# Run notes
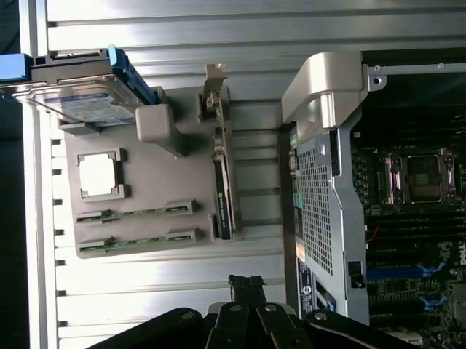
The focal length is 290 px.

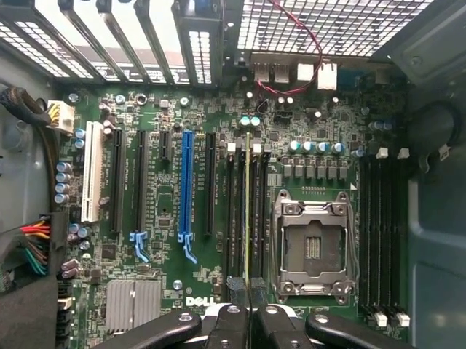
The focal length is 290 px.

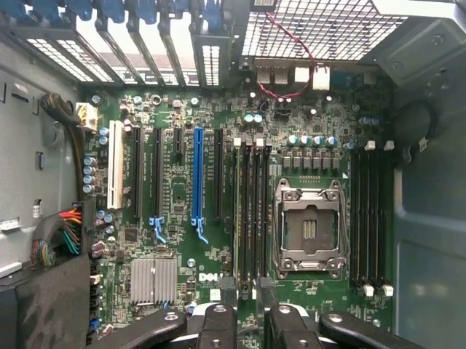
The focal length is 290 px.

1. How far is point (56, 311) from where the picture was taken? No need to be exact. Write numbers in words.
two hundred ten millimetres
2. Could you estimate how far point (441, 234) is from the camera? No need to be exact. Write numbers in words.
two hundred forty-one millimetres
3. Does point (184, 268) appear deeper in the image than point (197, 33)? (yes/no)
yes
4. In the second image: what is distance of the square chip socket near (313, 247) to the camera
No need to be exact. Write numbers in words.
two hundred sixty-one millimetres
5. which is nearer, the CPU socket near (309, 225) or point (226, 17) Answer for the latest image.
point (226, 17)
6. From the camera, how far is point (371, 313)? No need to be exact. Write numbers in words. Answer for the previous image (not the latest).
two hundred forty-nine millimetres
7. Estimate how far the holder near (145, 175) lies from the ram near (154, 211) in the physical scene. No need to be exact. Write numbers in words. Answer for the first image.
forty-eight millimetres
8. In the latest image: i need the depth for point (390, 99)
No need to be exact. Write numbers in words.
three hundred eight millimetres
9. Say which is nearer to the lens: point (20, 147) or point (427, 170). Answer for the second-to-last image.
point (20, 147)
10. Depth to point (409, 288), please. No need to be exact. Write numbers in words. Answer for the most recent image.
two hundred eighty millimetres
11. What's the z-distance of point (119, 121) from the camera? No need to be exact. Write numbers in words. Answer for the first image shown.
three hundred fifty-one millimetres
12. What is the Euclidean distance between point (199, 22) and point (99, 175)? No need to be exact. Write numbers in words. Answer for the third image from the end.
two hundred forty-two millimetres
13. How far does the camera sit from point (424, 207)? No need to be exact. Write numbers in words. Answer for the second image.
two hundred fifty-six millimetres
